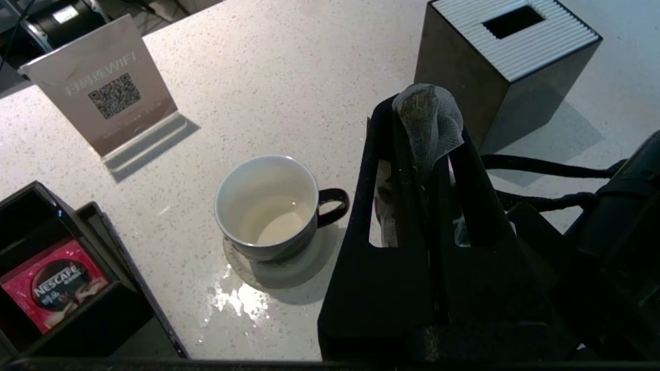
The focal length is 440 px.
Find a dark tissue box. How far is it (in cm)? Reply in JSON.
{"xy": [511, 42], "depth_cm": 43.2}
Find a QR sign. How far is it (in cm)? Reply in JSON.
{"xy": [107, 90], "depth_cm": 44.6}
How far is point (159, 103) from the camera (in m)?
0.51
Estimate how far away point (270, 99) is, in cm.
56.4
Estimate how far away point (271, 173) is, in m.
0.42
